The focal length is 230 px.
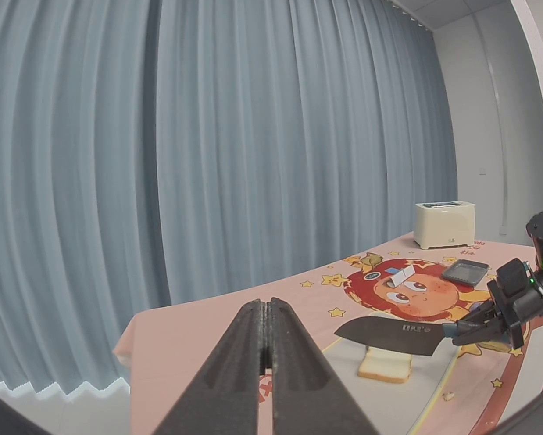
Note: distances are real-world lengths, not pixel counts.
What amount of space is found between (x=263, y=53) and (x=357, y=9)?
1151mm

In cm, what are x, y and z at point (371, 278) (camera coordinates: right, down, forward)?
(28.6, 18.0, 62.7)

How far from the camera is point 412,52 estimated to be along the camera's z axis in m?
1.756

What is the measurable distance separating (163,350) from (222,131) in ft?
3.114

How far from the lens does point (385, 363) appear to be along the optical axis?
0.308 m

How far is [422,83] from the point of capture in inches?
72.60

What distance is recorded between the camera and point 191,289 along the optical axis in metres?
1.037

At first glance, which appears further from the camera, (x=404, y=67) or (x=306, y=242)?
(x=404, y=67)

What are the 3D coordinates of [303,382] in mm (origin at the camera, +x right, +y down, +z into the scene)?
(9, 42, 52)

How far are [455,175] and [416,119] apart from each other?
1081 millimetres

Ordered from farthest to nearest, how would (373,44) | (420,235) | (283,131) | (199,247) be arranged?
1. (373,44)
2. (283,131)
3. (199,247)
4. (420,235)

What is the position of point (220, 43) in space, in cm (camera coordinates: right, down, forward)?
(-25.6, -88.8, 94.9)

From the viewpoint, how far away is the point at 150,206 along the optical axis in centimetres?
90.7

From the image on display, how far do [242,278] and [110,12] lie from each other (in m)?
1.501

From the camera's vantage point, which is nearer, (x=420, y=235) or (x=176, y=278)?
(x=420, y=235)

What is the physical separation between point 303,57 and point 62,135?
1.350 metres

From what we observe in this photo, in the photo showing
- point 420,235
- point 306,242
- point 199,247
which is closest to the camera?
point 420,235

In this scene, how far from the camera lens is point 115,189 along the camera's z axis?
820 mm

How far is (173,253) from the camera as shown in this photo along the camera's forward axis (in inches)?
37.60

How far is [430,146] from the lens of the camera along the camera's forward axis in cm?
194.5

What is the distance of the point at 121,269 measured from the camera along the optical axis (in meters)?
0.872

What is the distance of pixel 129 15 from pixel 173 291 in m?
1.332

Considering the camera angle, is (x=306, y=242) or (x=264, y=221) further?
(x=306, y=242)
